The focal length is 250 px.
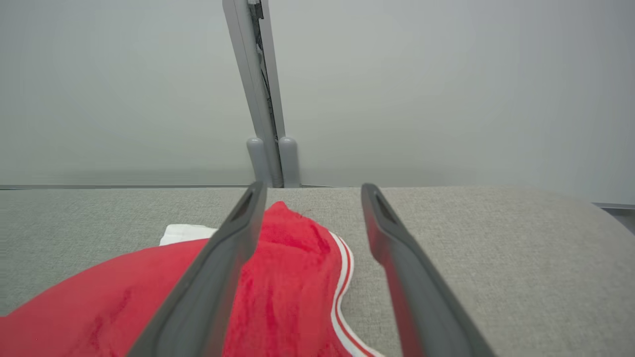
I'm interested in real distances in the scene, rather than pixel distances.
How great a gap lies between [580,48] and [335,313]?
1.814ft

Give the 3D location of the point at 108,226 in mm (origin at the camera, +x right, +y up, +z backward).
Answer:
(-217, -53, -245)

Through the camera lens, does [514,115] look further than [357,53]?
Yes

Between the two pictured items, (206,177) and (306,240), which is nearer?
(306,240)

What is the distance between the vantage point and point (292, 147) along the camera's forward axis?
539 mm

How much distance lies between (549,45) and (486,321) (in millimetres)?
449

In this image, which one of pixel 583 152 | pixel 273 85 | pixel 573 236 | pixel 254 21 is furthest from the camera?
pixel 583 152

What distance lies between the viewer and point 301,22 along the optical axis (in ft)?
1.211

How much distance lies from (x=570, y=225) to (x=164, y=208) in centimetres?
42.5

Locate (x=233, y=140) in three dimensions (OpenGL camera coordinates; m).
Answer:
(-0.182, 0.079, -0.534)

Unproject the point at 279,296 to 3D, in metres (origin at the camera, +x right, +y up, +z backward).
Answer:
(-0.026, -0.082, -0.164)

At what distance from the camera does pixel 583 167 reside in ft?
1.801

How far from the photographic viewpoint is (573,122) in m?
0.465

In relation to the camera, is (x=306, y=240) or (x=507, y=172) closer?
(x=306, y=240)

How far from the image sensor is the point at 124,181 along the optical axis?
0.640 m

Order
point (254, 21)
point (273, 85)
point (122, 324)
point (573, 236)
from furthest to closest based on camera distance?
1. point (273, 85)
2. point (254, 21)
3. point (573, 236)
4. point (122, 324)

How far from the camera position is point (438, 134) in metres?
0.504

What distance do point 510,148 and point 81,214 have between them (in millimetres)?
741

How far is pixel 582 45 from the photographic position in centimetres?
36.5

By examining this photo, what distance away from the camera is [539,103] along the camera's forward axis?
1.451ft

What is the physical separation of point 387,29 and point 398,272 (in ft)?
1.314

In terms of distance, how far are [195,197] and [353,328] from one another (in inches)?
8.45

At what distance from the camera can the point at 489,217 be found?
0.796ft
